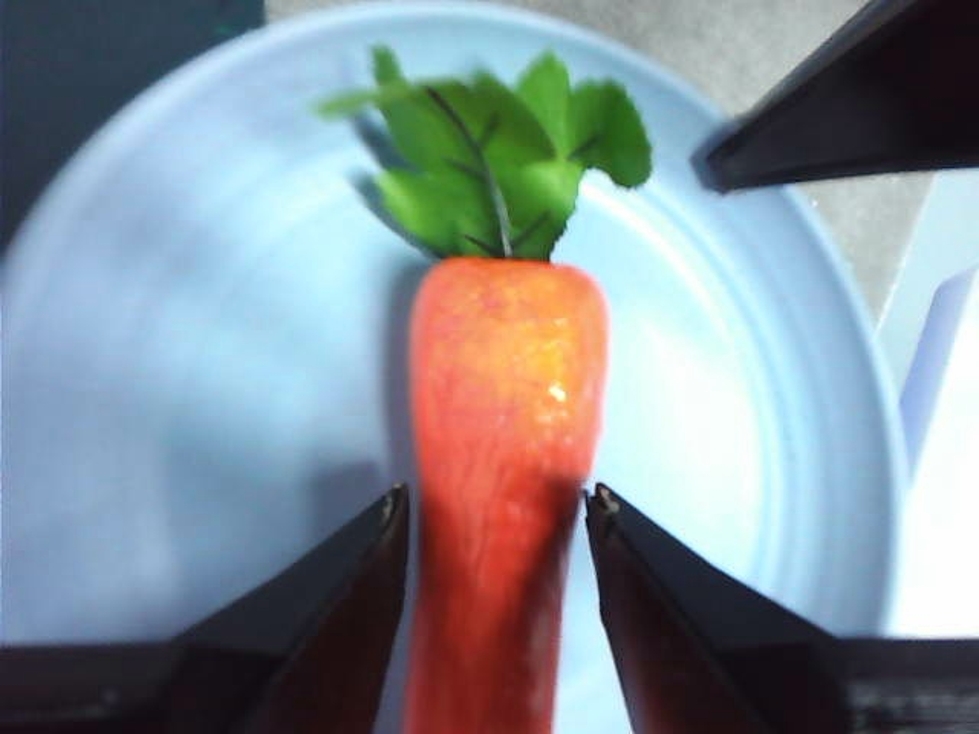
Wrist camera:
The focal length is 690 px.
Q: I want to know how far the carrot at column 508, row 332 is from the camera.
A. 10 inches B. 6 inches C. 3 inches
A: B
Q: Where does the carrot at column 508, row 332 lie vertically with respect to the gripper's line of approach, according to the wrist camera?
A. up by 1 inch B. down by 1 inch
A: A
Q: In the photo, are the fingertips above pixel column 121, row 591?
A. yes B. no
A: A
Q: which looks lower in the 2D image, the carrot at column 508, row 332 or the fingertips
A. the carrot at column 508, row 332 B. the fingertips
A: B
